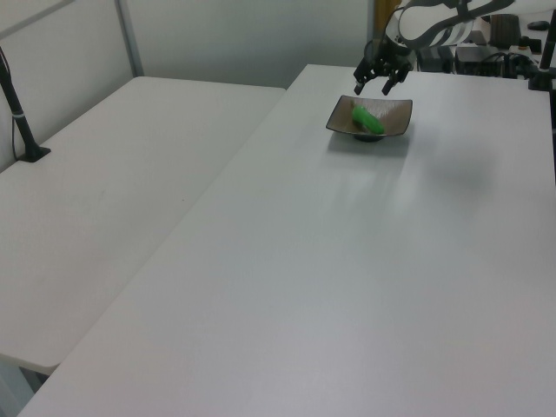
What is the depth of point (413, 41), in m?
1.125
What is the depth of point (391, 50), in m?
1.290
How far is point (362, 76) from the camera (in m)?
1.340
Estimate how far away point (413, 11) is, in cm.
110.5
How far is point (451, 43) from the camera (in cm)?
117.8
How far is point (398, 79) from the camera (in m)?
1.408
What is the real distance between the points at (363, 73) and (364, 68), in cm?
1.3
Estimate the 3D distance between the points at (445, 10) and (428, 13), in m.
0.036
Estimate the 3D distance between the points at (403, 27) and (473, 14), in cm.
14.9
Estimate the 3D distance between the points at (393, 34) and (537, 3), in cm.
35.1
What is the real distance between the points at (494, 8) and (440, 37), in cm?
14.5
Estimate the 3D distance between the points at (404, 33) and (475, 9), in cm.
15.6
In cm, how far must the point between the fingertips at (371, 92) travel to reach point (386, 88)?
4.5
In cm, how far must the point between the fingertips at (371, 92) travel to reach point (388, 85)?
5.0
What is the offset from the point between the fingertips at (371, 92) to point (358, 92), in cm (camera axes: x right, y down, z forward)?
-4.0, 0.7, -3.1
